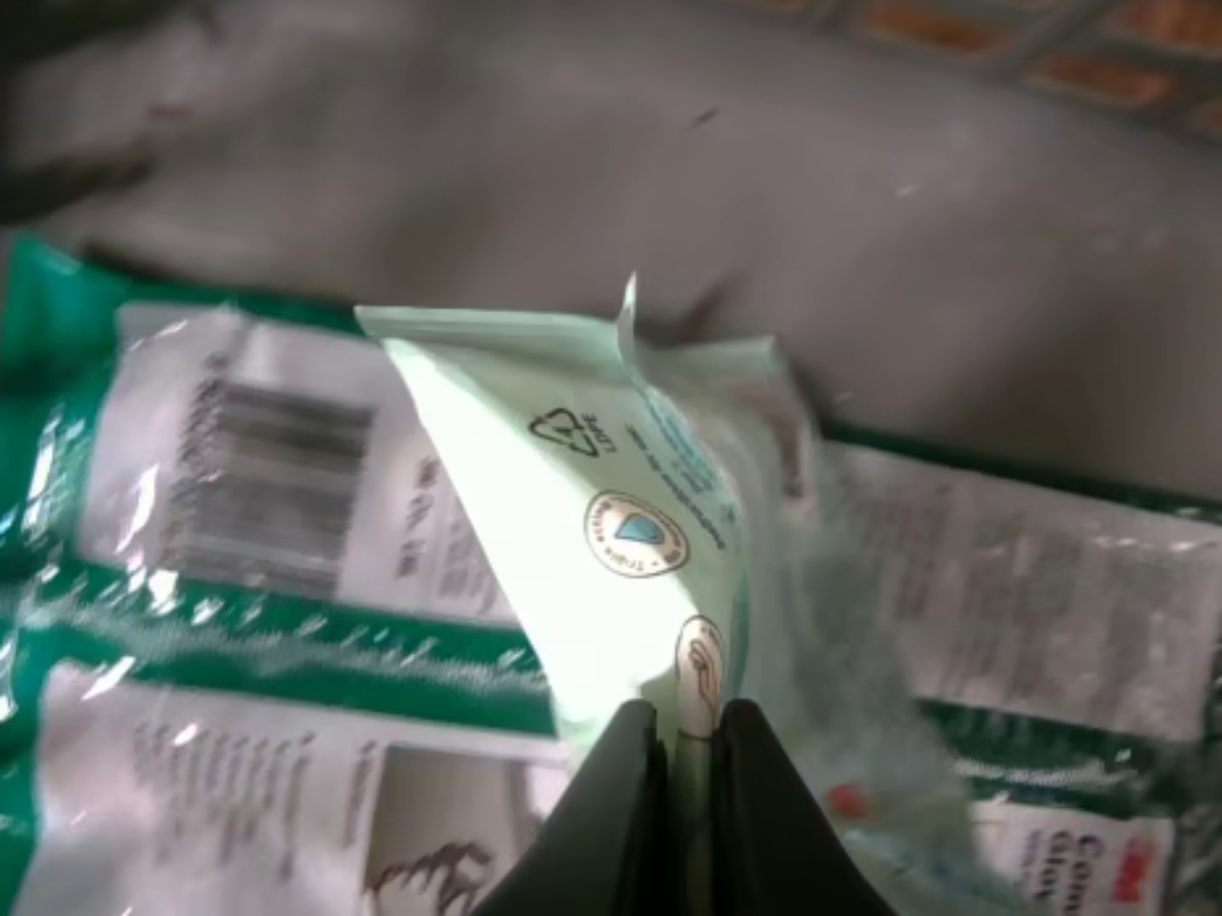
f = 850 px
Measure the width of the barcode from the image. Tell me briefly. 3.1 cm or so.
